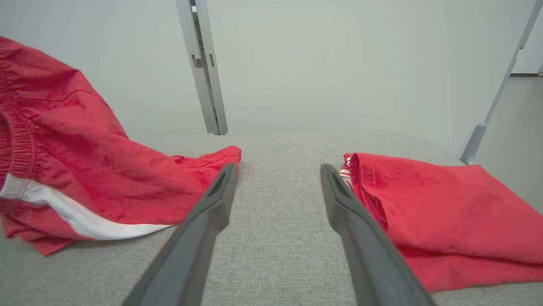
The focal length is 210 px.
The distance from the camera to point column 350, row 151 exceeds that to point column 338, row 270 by 17 cm.
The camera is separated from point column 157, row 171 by 24 cm.
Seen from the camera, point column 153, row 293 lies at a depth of 5 cm.
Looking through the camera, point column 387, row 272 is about 6 cm away.
